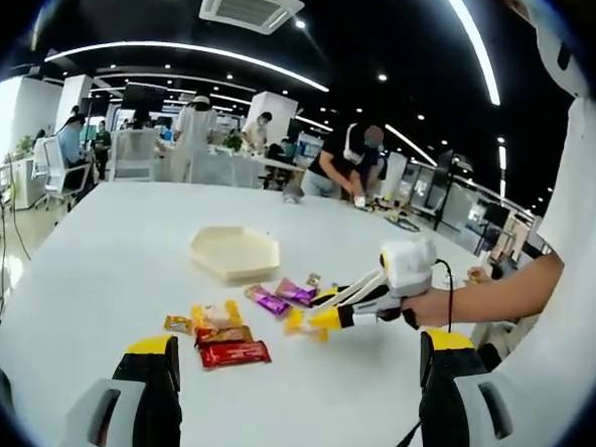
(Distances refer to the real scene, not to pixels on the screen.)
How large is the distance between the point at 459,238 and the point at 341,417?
18.244 feet

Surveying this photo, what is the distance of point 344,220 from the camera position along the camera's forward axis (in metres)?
1.045

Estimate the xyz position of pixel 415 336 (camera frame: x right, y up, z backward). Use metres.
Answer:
(0.246, -0.230, -0.348)

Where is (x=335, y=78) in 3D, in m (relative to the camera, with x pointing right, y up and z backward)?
(0.806, 3.117, -3.737)

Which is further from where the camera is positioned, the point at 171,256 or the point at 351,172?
the point at 351,172

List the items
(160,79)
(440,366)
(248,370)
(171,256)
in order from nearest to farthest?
(440,366)
(248,370)
(171,256)
(160,79)

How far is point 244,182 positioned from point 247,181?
0.072 feet

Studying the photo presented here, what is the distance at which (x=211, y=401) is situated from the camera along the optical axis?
16.5 cm

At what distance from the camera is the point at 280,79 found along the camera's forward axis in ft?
14.390

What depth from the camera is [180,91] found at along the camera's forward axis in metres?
4.868

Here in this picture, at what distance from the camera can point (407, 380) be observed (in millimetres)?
242

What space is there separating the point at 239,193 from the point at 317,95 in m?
5.197

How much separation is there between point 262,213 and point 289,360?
0.617 meters

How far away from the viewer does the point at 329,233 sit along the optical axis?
2.660 ft

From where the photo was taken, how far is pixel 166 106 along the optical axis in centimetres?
500.6

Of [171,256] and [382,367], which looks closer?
[382,367]

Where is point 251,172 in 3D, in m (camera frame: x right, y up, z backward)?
(-0.299, 0.329, -1.327)

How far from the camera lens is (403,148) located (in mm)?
5491

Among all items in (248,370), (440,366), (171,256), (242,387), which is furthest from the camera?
(171,256)

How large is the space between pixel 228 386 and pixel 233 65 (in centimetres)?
550.8

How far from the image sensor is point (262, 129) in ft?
12.223

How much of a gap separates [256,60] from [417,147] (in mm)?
4721

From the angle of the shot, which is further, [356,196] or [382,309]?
[356,196]
